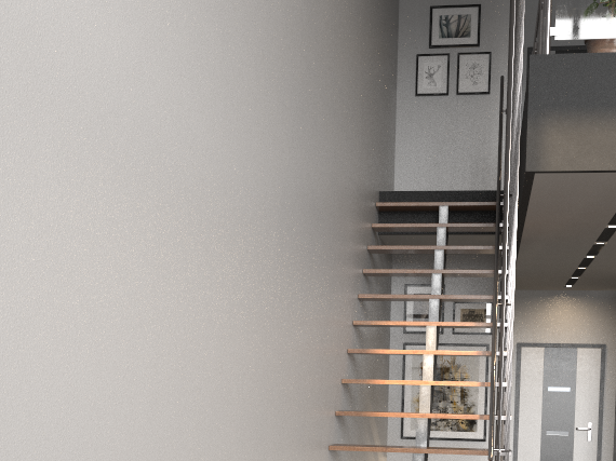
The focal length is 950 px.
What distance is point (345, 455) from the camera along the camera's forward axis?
6.75 meters

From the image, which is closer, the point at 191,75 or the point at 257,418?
the point at 191,75

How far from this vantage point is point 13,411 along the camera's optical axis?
206cm

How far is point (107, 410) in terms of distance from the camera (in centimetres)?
257

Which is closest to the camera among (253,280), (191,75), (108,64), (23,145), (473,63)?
(23,145)

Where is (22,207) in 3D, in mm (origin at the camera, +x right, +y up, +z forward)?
(-629, 44, 2174)

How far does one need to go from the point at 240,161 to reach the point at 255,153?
26cm

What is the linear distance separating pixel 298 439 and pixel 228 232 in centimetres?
172

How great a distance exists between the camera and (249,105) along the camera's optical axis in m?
4.18

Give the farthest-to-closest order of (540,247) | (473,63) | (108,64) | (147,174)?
(473,63)
(540,247)
(147,174)
(108,64)

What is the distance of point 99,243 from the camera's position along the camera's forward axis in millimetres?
2581

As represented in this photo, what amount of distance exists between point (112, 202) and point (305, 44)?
290 cm

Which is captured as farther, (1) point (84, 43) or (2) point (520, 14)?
(2) point (520, 14)

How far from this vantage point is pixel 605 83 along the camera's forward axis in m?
5.14

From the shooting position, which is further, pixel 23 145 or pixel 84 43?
pixel 84 43

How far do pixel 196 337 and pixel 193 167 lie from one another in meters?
0.58

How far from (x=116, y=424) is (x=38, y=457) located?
47cm

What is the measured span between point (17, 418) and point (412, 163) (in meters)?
8.15

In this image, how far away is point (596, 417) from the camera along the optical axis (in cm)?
1032

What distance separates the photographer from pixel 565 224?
260 inches

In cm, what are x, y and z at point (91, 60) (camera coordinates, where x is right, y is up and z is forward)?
(-55, 42, 259)

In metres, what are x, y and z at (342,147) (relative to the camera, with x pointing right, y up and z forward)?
(0.23, 0.54, 6.63)

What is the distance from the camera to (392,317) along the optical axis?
9758mm
